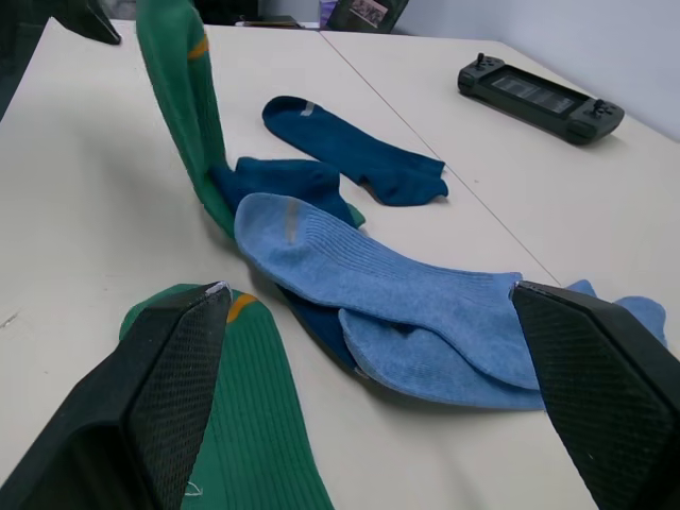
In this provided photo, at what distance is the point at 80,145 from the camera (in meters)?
0.352

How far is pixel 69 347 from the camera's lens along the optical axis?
21.3cm

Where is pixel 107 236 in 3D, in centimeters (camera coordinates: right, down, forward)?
(-15.3, -1.2, 27.7)

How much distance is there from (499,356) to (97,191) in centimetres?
30.2

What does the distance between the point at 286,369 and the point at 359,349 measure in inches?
1.56

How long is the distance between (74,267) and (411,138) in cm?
34.8

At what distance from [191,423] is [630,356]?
2.95 inches

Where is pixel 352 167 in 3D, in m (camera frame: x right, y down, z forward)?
(0.014, -0.081, 0.389)

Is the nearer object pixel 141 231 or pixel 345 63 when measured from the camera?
pixel 141 231

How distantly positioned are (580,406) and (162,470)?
0.238 ft

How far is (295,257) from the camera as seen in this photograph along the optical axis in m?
0.267

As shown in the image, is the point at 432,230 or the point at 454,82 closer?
the point at 432,230

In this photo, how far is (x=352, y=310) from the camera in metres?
0.242

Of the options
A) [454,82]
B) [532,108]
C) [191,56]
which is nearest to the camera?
[191,56]

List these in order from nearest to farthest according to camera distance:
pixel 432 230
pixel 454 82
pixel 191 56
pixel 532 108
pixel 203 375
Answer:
1. pixel 203 375
2. pixel 191 56
3. pixel 432 230
4. pixel 532 108
5. pixel 454 82

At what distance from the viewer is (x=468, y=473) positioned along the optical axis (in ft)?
0.647

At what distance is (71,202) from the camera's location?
29.7cm

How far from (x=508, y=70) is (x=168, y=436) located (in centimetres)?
66.8

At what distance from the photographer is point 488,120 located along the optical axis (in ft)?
1.787

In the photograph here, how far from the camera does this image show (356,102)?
511mm

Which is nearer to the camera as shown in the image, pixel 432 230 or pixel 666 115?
pixel 432 230

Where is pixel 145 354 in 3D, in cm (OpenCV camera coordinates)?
(-3.0, 1.6, 6.5)

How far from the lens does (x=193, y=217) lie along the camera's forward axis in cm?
30.2
